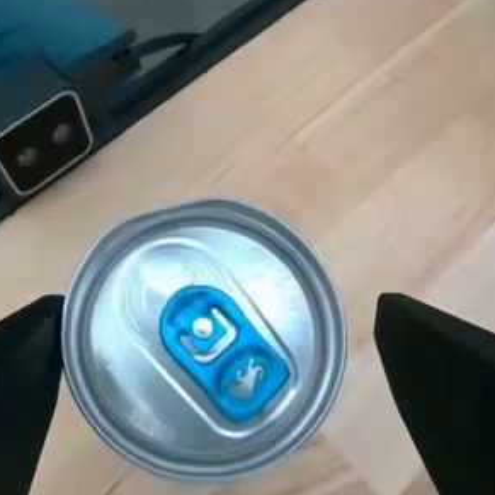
Prompt: Give the depth of the can at pixel column 204, row 327 relative to the camera.
Response: roughly 10.3 cm

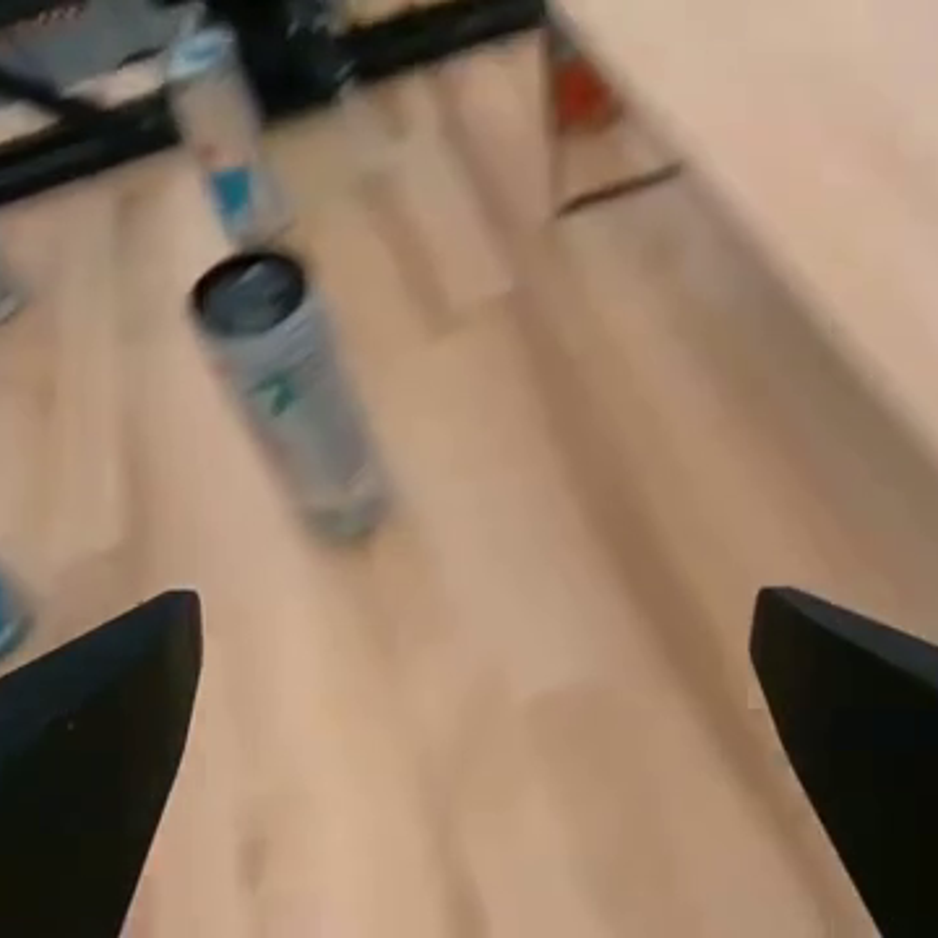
Prompt: Give the depth of the silver can at pixel column 261, row 316 relative to the camera.
Response: roughly 34.2 cm

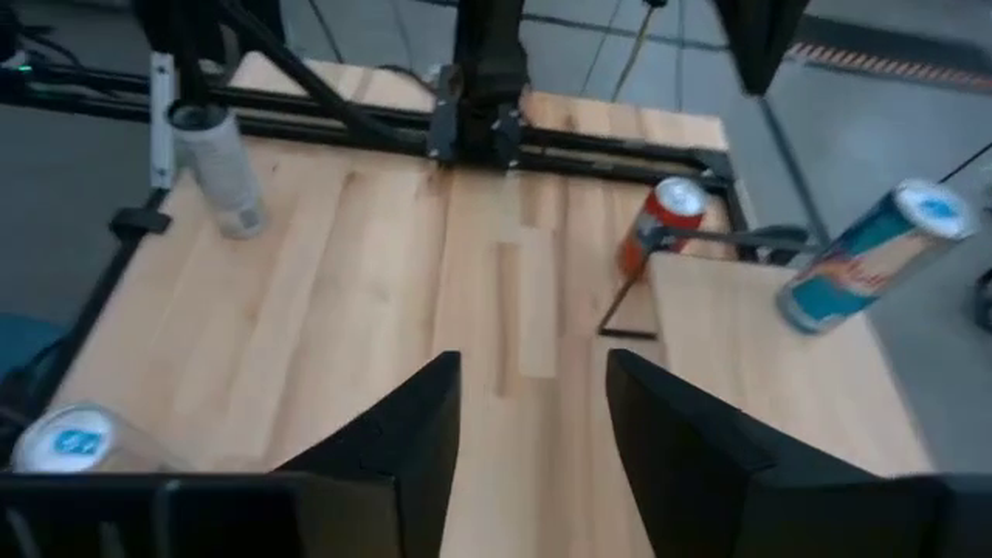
Prompt: Give the depth of the can at pixel column 921, row 219 relative to the camera.
Response: roughly 32.6 cm

